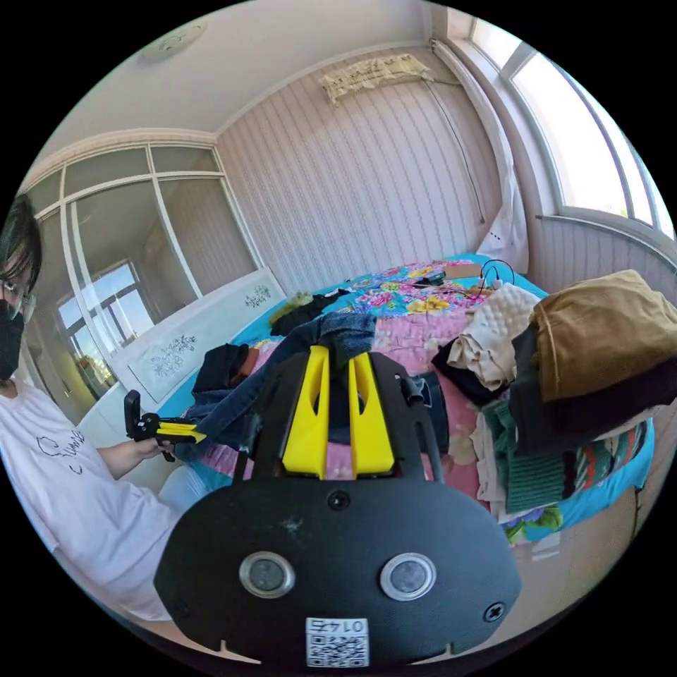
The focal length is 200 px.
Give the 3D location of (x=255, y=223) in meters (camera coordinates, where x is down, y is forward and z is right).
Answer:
(-1.593, 2.157, -1.073)

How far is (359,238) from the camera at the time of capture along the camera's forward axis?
198.3 cm

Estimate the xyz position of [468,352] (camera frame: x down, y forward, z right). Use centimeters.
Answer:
(2.0, 50.2, 37.9)

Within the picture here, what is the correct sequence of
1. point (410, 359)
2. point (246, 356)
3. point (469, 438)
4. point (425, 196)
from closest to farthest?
point (469, 438) < point (410, 359) < point (246, 356) < point (425, 196)

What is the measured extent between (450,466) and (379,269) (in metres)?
2.10

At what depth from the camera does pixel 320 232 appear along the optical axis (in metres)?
2.06

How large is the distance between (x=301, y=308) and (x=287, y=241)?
1.10 metres

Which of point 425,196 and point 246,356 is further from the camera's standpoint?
point 425,196

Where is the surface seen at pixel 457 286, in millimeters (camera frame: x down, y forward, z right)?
(-388, 1128, 781)

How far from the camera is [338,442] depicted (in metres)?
0.53

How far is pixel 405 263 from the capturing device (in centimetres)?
198.3

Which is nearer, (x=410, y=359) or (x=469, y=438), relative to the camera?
(x=469, y=438)

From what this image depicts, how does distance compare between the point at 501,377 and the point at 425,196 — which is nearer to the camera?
the point at 501,377

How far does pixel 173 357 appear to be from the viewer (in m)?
1.33

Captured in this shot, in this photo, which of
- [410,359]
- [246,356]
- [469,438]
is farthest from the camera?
[246,356]

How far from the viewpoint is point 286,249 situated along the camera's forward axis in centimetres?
228.9

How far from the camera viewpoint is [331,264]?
7.367ft

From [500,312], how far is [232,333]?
212.5cm

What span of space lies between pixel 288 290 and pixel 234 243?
101.0 cm

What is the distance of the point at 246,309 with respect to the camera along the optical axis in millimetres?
2078

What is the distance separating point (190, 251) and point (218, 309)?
1.54m

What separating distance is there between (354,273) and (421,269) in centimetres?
82.6

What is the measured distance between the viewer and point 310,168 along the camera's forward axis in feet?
5.40
